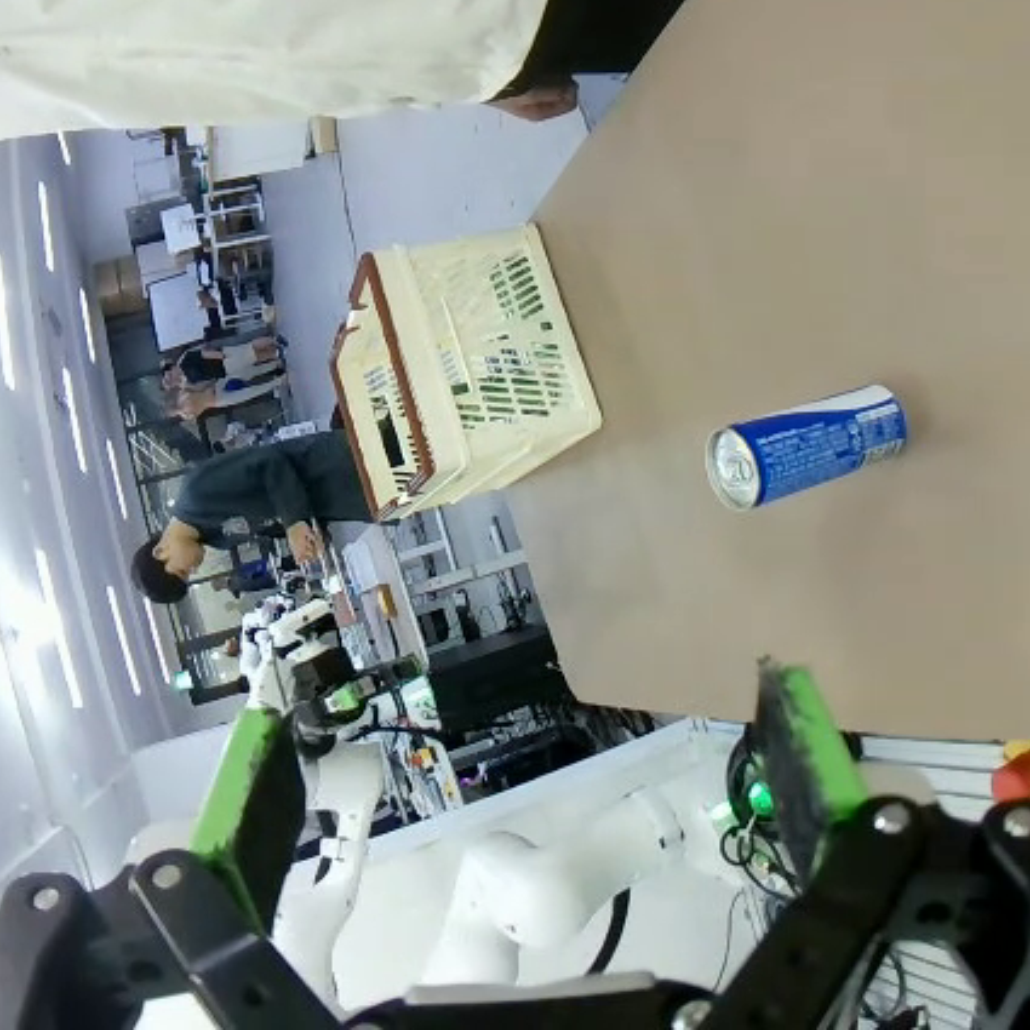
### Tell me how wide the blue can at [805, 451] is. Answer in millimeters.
About 51 mm.

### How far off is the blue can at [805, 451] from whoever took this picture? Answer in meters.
About 0.534 m.

